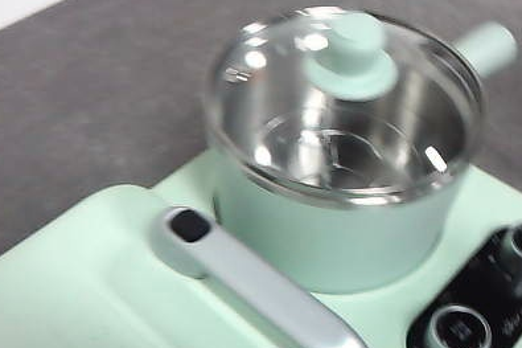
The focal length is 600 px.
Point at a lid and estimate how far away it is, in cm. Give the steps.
Pixel: (341, 90)
Opposite edges: (210, 82), (478, 135)
Apparent size = sqrt((478 - 210)^2 + (135 - 82)^2) = 273 px
Actual size: about 15.1 cm
Distance from the camera = focal length * actual size / apparent size = 600 * 15.1 / 273 = 33.2 cm
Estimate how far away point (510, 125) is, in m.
0.541
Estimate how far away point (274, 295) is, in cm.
27.9
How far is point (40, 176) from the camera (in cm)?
48.6
